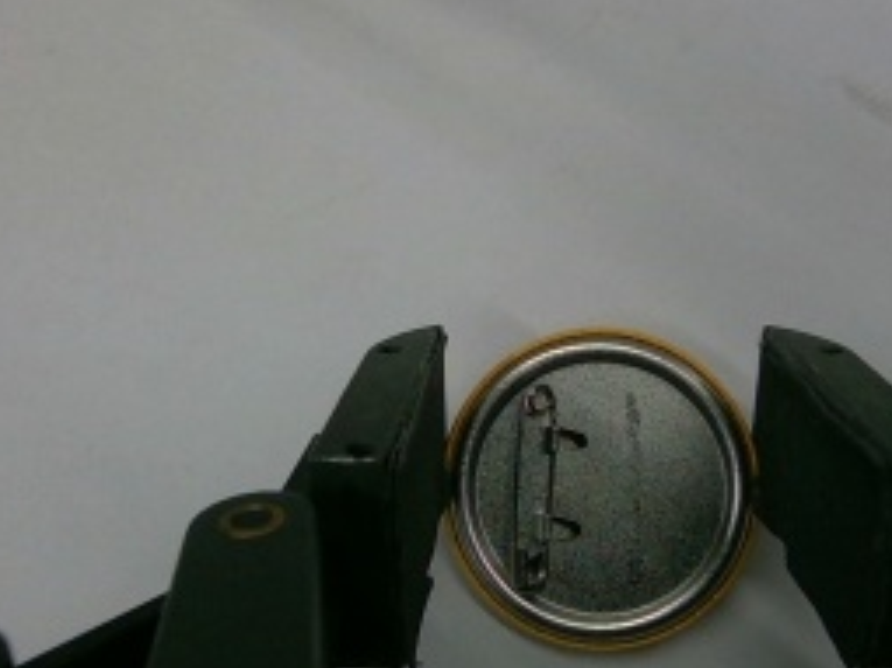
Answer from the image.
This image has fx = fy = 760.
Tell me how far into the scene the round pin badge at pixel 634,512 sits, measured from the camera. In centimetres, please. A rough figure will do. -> 9 centimetres
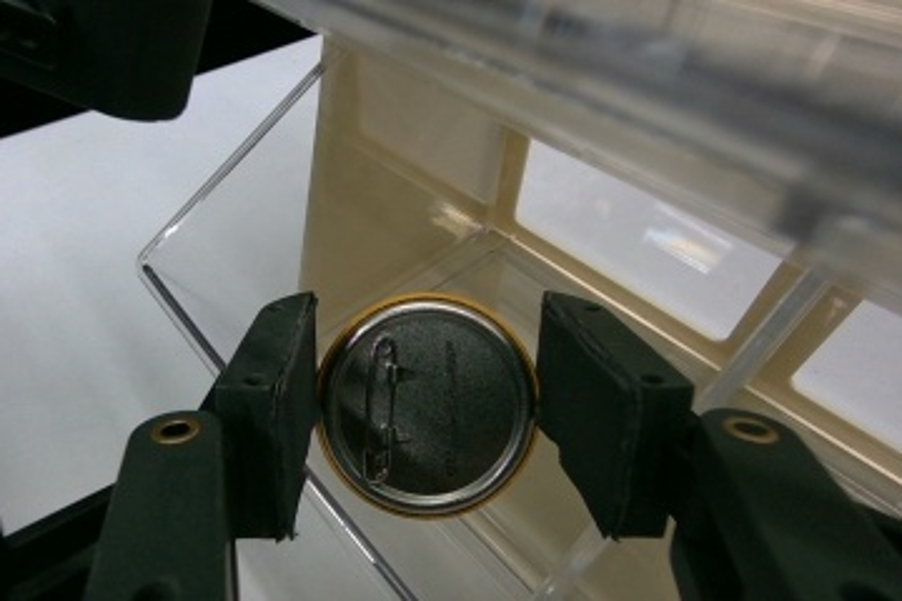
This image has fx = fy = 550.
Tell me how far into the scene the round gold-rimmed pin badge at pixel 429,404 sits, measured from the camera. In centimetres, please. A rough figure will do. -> 9 centimetres
